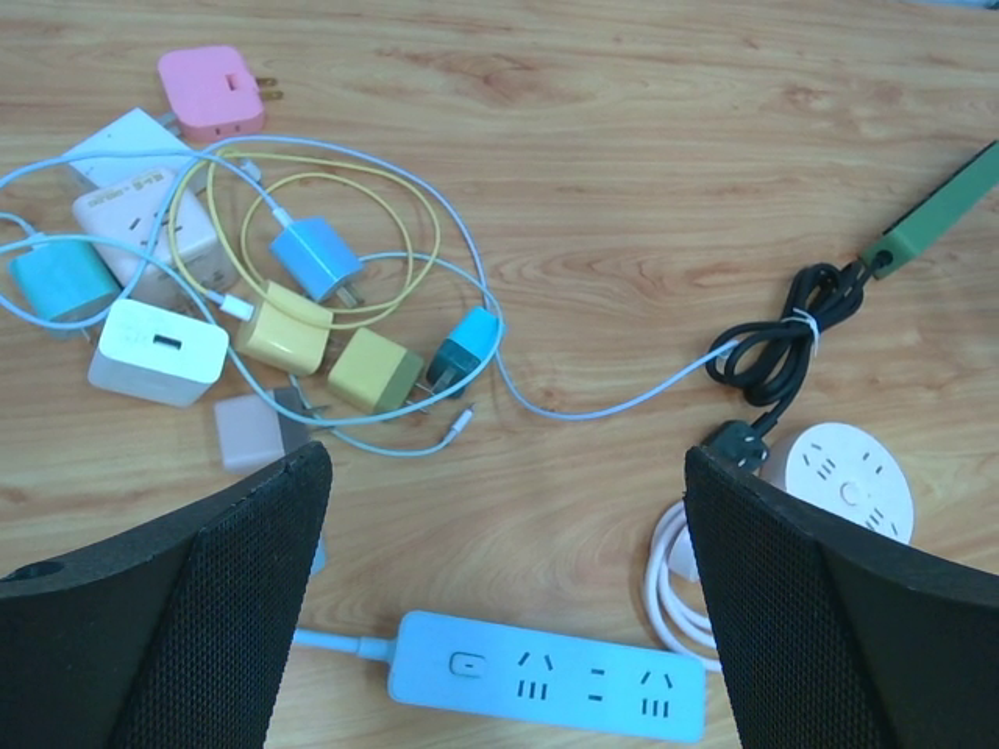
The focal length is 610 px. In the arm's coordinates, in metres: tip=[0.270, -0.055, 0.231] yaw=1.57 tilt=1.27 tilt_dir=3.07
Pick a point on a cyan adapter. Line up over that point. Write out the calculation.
Cyan adapter: pixel (55, 281)
Going straight down, the gripper lands at: (419, 563)
Gap right in the image ≈ -0.208 m
Gap up in the image ≈ 0.136 m
Image right, in the arm's axes = (cos(yaw), sin(yaw)) = (cos(1.57), sin(1.57)) = (0.001, 1.000)
Image up, in the arm's axes = (-sin(yaw), cos(yaw)) = (-1.000, 0.001)
Move = gap right × image right + gap up × image up = -0.208 × (0.001, 1.000) + 0.136 × (-1.000, 0.001) = (-0.136, -0.208) m
New position = tip + move = (0.270, -0.055) + (-0.136, -0.208) = (0.134, -0.263) m
Distance to move = √((-0.136)² + (-0.208)²) = 0.249 m
Already lined up (within 0.02 m)? 0.249 ≥ 0.02, so no
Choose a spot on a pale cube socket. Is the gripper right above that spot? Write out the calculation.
Pale cube socket: pixel (133, 219)
Going straight down, the gripper lands at: (419, 563)
Gap right in the image ≈ -0.166 m
Gap up in the image ≈ 0.162 m
Image right, in the arm's axes = (cos(yaw), sin(yaw)) = (cos(1.57), sin(1.57)) = (0.001, 1.000)
Image up, in the arm's axes = (-sin(yaw), cos(yaw)) = (-1.000, 0.001)
Move = gap right × image right + gap up × image up = -0.166 × (0.001, 1.000) + 0.162 × (-1.000, 0.001) = (-0.162, -0.166) m
New position = tip + move = (0.270, -0.055) + (-0.162, -0.166) = (0.108, -0.221) m
Distance to move = √((-0.162)² + (-0.166)²) = 0.232 m
Lined up (within 0.02 m)? 0.232 ≥ 0.02, so no
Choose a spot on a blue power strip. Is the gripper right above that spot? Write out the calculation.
Blue power strip: pixel (547, 687)
Going straight down, the gripper lands at: (419, 563)
Gap right in the image ≈ 0.067 m
Gap up in the image ≈ -0.063 m
Image right, in the arm's axes = (cos(yaw), sin(yaw)) = (cos(1.57), sin(1.57)) = (0.001, 1.000)
Image up, in the arm's axes = (-sin(yaw), cos(yaw)) = (-1.000, 0.001)
Move = gap right × image right + gap up × image up = 0.067 × (0.001, 1.000) + (-0.063) × (-1.000, 0.001) = (0.063, 0.067) m
New position = tip + move = (0.270, -0.055) + (0.063, 0.067) = (0.333, 0.012) m
Distance to move = √(0.063² + 0.067²) = 0.092 m
Lined up (within 0.02 m)? 0.092 ≥ 0.02, so no
